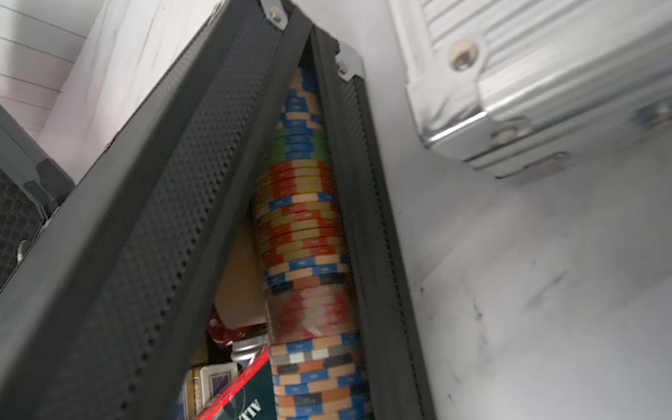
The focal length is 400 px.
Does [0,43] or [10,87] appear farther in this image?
[10,87]

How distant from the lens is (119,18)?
1.514 ft

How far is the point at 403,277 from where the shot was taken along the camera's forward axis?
15.8 centimetres

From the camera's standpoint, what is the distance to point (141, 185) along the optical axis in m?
0.093

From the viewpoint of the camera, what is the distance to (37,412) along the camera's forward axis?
0.216ft

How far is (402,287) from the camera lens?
156mm

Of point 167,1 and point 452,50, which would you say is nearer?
point 452,50

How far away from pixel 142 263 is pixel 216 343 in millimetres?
112

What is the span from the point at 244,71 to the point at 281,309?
7.8 cm

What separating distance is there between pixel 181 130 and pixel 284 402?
0.093m

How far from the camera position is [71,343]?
0.072 metres

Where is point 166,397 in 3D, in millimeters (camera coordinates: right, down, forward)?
(-35, 36, 80)

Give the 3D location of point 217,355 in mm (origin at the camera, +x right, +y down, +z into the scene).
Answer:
(-57, 64, 186)

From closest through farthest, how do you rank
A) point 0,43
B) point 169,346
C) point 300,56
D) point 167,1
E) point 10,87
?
point 169,346, point 300,56, point 167,1, point 0,43, point 10,87

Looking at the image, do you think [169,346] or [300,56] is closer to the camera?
[169,346]

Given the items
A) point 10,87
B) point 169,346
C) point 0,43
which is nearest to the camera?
point 169,346

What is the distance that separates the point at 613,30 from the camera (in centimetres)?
7.3

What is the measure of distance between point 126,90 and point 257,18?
0.350 m

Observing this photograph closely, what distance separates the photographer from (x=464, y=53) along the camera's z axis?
0.299 ft

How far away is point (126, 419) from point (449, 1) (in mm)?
108

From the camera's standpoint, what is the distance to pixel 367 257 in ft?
0.484

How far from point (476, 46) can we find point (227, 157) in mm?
69

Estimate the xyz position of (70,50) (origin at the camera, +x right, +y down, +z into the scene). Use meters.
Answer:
(-0.385, -0.215, 0.560)
